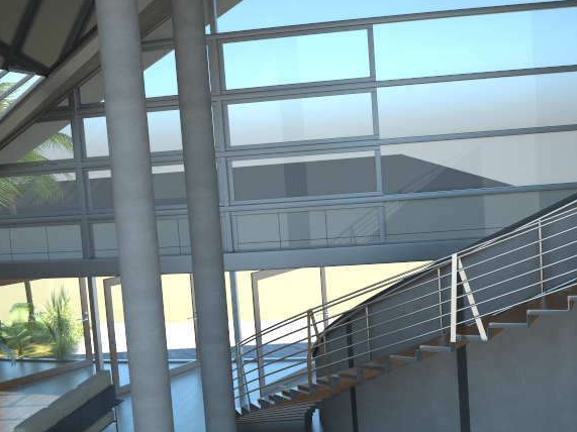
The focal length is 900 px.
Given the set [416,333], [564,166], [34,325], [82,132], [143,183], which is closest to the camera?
[143,183]

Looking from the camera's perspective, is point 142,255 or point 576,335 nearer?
point 142,255

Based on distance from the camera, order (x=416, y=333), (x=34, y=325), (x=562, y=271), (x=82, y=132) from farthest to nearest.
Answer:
(x=34, y=325), (x=82, y=132), (x=416, y=333), (x=562, y=271)

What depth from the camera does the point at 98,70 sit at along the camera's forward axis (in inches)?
581

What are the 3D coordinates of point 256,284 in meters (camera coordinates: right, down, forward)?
(-0.51, 1.07, 14.06)

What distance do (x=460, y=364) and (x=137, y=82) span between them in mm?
4470

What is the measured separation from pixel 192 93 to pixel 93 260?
5411 mm

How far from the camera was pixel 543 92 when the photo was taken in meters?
13.9

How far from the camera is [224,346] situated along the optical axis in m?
10.6

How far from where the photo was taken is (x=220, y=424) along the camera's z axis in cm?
1062

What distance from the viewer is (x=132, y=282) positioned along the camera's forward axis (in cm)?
820

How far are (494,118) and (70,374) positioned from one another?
884cm

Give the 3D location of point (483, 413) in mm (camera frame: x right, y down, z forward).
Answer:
(2047, 2078, 9443)

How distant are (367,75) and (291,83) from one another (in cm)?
119

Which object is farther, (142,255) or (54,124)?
(54,124)

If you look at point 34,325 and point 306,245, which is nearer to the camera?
point 306,245

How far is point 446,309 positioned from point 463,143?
5.01 m

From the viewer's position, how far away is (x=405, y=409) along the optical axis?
10.1 meters

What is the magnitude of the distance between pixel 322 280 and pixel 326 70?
383 cm

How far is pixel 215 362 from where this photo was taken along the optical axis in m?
10.6

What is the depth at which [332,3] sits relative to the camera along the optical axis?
1404 cm

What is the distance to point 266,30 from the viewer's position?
46.4 feet

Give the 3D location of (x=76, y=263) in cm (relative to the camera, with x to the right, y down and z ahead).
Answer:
(-357, 81, 1491)
